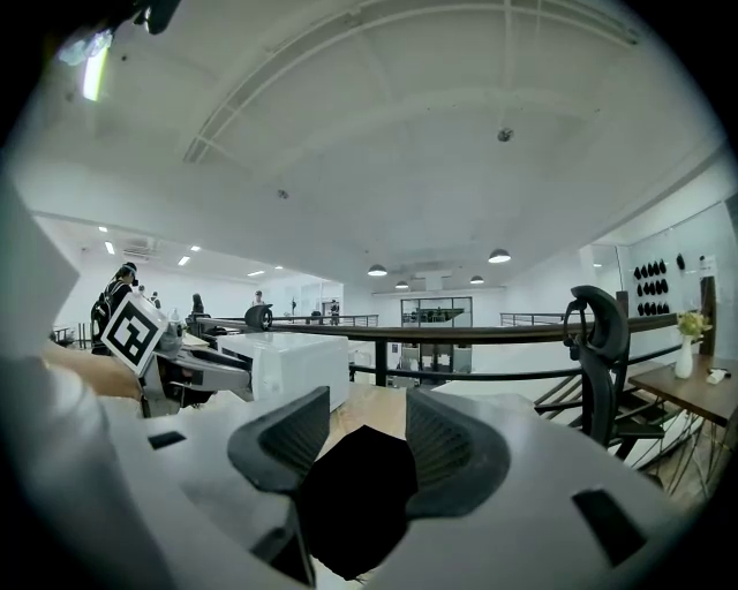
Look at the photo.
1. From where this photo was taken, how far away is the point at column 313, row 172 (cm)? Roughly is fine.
243 cm
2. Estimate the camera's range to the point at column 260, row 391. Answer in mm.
375 mm
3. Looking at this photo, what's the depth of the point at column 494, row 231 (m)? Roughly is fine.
3.65 m
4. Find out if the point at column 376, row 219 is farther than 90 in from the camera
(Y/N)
Y
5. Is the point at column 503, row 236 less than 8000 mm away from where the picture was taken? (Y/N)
Y
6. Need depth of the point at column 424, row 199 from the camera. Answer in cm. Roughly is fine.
309 cm
